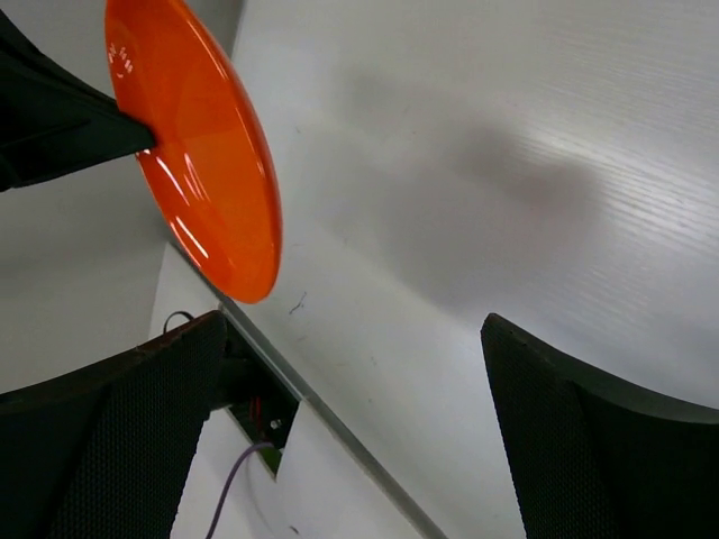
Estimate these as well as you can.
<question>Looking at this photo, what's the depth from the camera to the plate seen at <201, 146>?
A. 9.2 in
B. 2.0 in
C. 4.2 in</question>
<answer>A.</answer>
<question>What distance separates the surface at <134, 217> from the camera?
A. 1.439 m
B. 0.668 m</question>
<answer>B.</answer>
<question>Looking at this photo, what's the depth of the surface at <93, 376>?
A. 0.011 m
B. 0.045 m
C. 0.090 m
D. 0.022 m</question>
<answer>C.</answer>
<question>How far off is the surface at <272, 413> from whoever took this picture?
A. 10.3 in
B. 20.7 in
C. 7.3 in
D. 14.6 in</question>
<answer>B.</answer>
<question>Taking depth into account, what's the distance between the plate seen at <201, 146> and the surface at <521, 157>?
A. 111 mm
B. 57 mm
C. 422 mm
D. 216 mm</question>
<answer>D.</answer>
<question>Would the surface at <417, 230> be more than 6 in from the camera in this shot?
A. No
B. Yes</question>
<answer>B.</answer>
